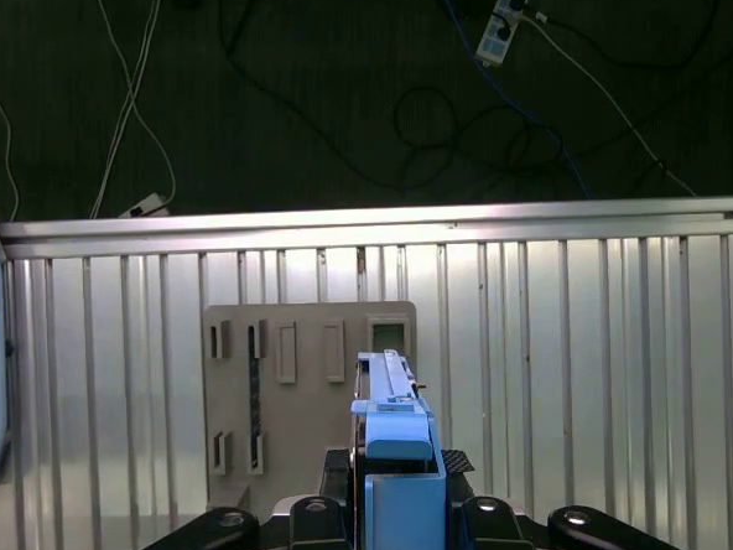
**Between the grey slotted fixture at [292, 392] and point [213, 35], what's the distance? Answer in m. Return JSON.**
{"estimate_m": 1.209}

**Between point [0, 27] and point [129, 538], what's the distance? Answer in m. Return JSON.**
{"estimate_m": 1.513}

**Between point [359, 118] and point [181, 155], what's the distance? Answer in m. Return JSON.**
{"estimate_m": 0.500}

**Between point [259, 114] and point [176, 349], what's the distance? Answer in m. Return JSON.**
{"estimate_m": 1.000}

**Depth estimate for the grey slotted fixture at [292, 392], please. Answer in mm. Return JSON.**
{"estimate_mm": 479}

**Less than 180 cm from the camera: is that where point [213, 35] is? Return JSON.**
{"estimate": true}

